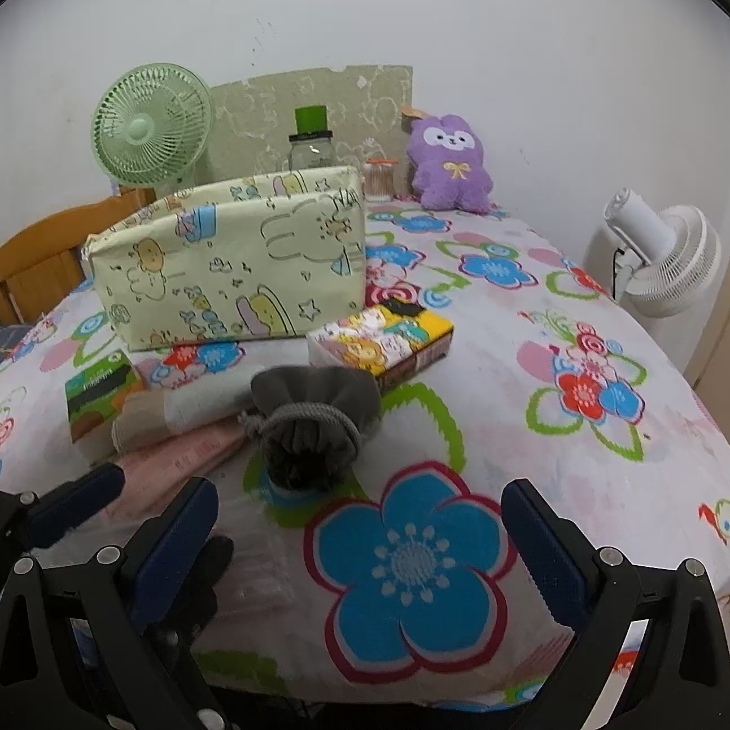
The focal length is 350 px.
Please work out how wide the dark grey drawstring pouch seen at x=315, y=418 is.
That'd be about 53mm.
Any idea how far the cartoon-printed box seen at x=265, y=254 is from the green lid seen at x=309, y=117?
413mm or so.
